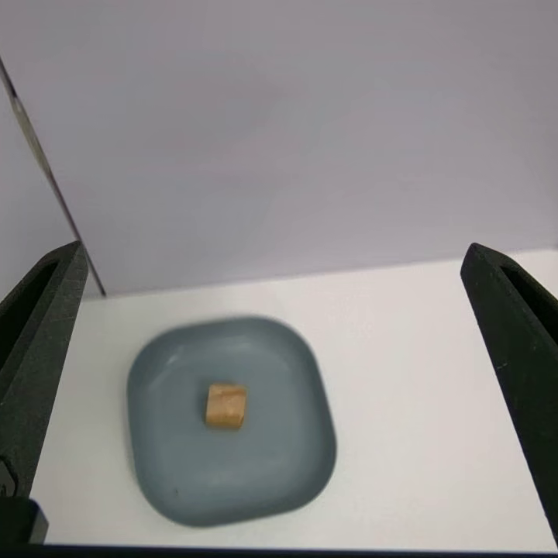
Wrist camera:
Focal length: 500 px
Pick the bigger one in real life: the grey-blue dish at (220, 477) or the tiny light-brown wooden cube at (227, 394).
=> grey-blue dish
In camera-relative terms, what left/right, up/down and forward/back movement carries the tiny light-brown wooden cube at (227, 394) to the position of the grey-blue dish at (220, 477)? Use cm. A rough figure will do. Use signs: + is right and down and forward.
=> (0, 6, 0)
